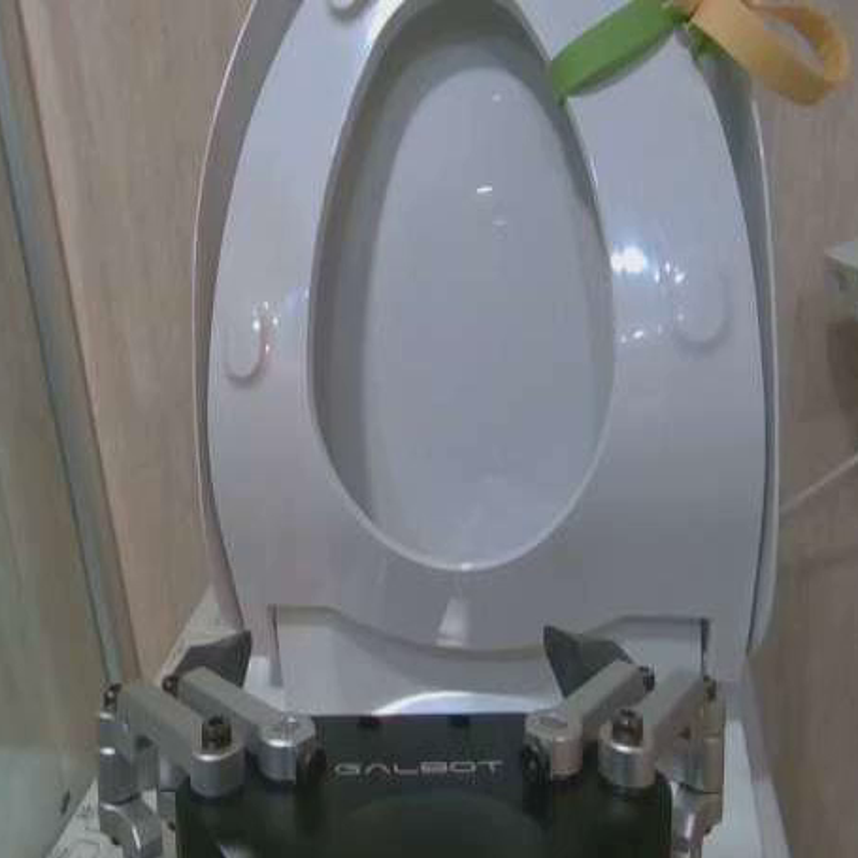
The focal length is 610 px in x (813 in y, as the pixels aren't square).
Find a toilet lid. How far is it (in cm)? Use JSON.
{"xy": [487, 396], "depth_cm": 45.8}
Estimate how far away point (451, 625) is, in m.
0.431
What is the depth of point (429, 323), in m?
0.463
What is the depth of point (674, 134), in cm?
35.8
